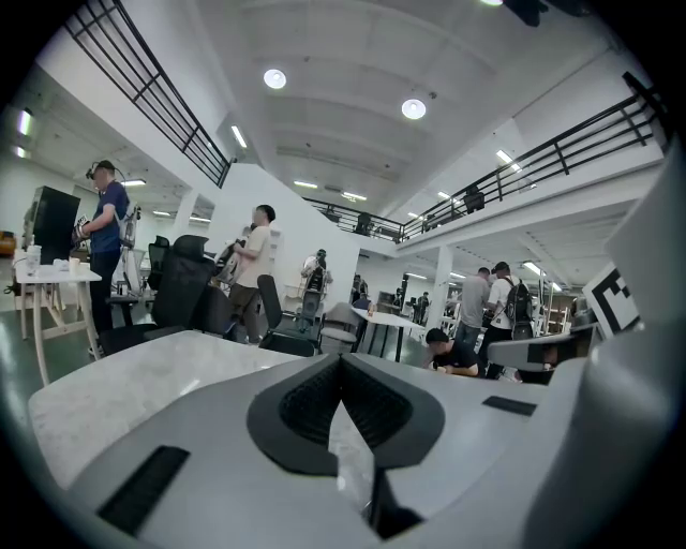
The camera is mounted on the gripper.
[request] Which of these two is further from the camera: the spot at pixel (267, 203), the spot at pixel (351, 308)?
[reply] the spot at pixel (267, 203)
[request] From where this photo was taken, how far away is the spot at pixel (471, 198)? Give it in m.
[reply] 2.78 m
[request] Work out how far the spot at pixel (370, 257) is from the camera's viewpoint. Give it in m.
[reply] 5.74 m
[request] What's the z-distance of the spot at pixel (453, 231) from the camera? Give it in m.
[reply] 2.88 m
